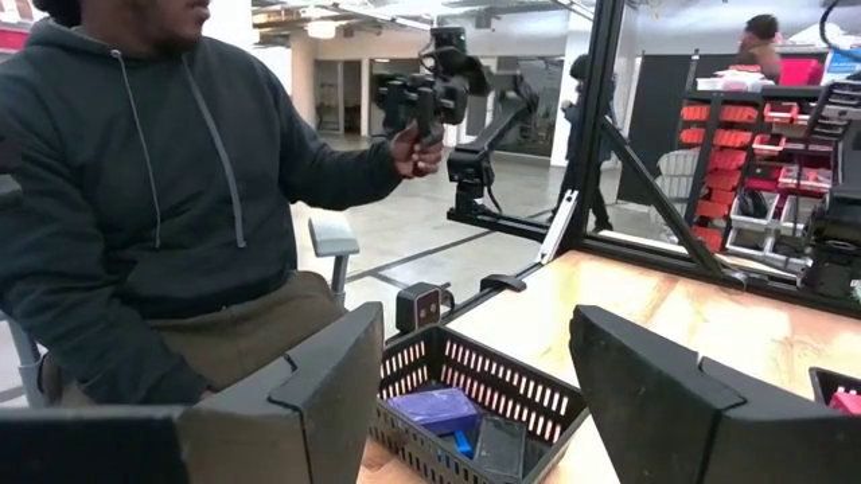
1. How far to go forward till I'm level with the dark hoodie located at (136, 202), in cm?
about 31.6 centimeters
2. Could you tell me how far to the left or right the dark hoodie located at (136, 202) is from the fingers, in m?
0.301 meters to the left
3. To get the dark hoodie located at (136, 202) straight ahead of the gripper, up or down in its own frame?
down
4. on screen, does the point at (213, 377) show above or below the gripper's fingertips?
below
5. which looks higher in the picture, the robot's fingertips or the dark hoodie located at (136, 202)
the dark hoodie located at (136, 202)
